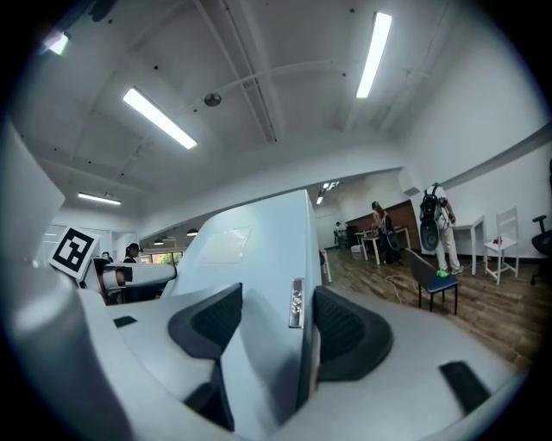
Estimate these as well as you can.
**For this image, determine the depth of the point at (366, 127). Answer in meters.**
roughly 2.45m

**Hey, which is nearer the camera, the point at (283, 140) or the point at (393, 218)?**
the point at (283, 140)

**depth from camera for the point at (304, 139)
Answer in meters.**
roughly 2.68m

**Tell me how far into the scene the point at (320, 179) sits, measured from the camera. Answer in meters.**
roughly 2.50m

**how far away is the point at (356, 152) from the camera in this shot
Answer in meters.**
roughly 2.43m

